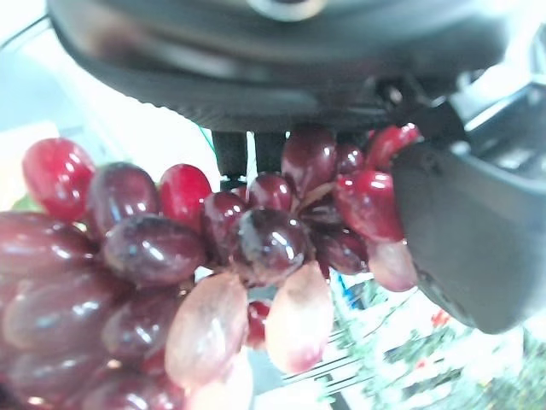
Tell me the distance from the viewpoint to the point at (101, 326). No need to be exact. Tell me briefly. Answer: The point at (101, 326) appears at a camera distance of 7 centimeters.
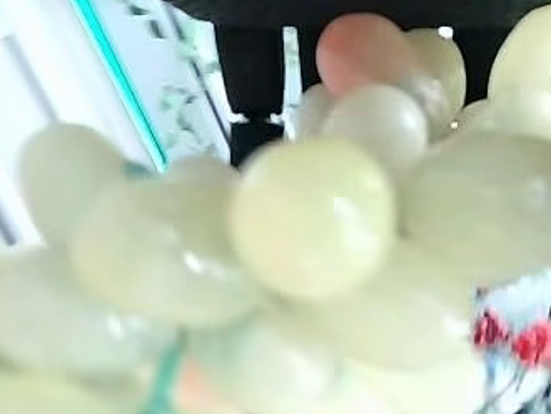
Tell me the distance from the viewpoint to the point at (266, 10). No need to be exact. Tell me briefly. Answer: The point at (266, 10) appears at a camera distance of 9 centimeters.
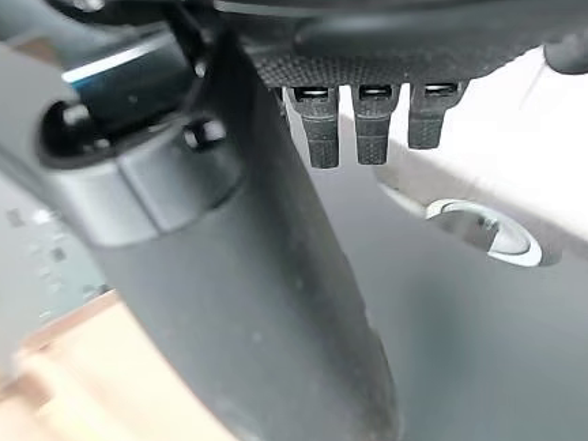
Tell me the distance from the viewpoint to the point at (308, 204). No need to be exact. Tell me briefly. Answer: The point at (308, 204) appears at a camera distance of 7 centimeters.
